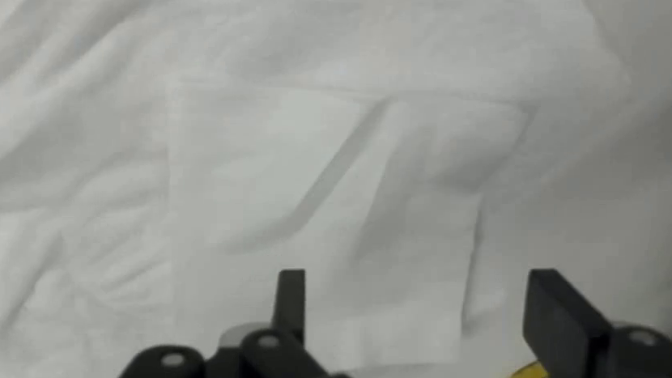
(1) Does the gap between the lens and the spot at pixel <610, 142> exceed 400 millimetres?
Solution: no
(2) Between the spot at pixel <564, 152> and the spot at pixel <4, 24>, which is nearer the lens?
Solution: the spot at pixel <4, 24>
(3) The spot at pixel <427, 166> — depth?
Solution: 228 millimetres
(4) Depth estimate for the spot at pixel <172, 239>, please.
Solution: 222 millimetres
